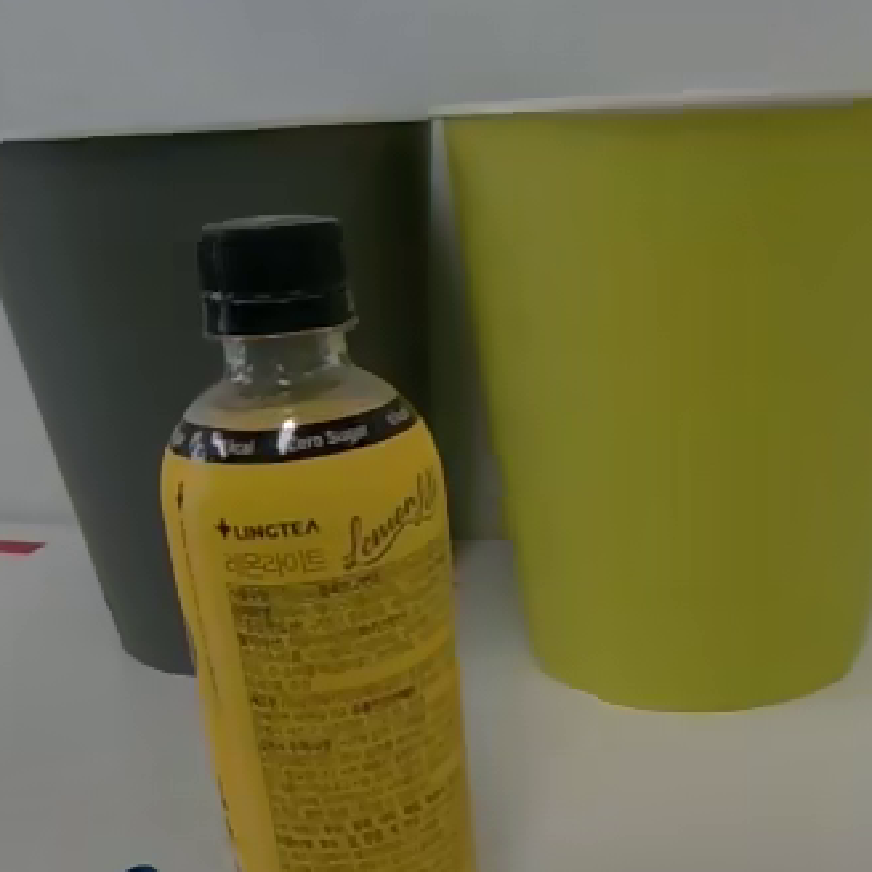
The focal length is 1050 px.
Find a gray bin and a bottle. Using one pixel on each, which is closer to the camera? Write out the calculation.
Gray bin: at (97, 272), depth: about 38.2 cm
Bottle: at (309, 538), depth: about 21.2 cm
Comparison: 21.2 < 38.2
Closer: bottle
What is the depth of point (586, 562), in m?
0.411
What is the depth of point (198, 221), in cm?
37.0
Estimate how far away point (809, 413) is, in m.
0.368
